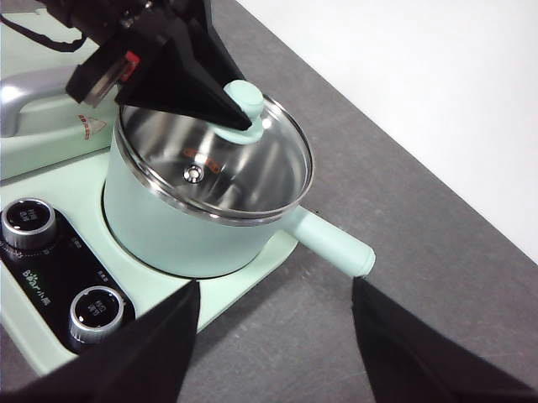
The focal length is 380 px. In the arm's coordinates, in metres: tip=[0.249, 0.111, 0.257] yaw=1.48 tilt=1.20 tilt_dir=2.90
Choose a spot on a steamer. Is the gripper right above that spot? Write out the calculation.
Steamer: pixel (168, 227)
Spot straight below the gripper: below the image
Gap right in the image ≈ -0.036 m
Gap up in the image ≈ 0.109 m
Image right, in the arm's axes = (cos(yaw), sin(yaw)) = (cos(1.48), sin(1.48)) = (0.091, 0.996)
Image up, in the arm's axes = (-sin(yaw), cos(yaw)) = (-0.996, 0.091)
Move = gap right × image right + gap up × image up = -0.036 × (0.091, 0.996) + 0.109 × (-0.996, 0.091) = (-0.112, -0.026) m
Goal = tip + move = (0.249, 0.111) + (-0.112, -0.026) = (0.137, 0.085) m
Distance to move = √((-0.112)² + (-0.026)²) = 0.115 m
Lined up (within 0.02 m)? 0.115 ≥ 0.02, so no
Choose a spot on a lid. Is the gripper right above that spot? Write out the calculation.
Lid: pixel (226, 163)
Spot straight below the gripper: below the image
Gap right in the image ≈ -0.003 m
Gap up in the image ≈ 0.197 m
Image right, in the arm's axes = (cos(yaw), sin(yaw)) = (cos(1.48), sin(1.48)) = (0.091, 0.996)
Image up, in the arm's axes = (-sin(yaw), cos(yaw)) = (-0.996, 0.091)
Move = gap right × image right + gap up × image up = -0.003 × (0.091, 0.996) + 0.197 × (-0.996, 0.091) = (-0.196, 0.015) m
Goal = tip + move = (0.249, 0.111) + (-0.196, 0.015) = (0.053, 0.126) m
Distance to move = √((-0.196)² + 0.015²) = 0.197 m
Lined up (within 0.02 m)? 0.197 ≥ 0.02, so no
